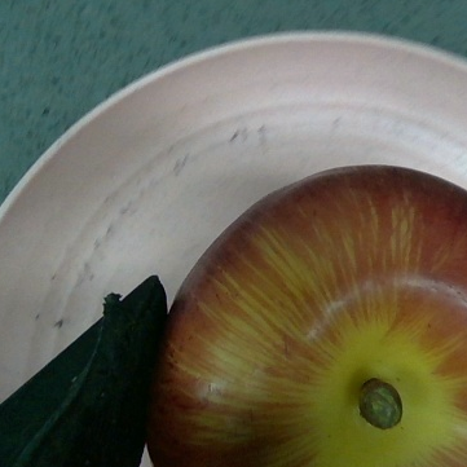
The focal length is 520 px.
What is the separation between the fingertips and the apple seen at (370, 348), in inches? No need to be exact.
I estimate 1in.
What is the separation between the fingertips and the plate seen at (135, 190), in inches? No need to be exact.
I estimate 4in.
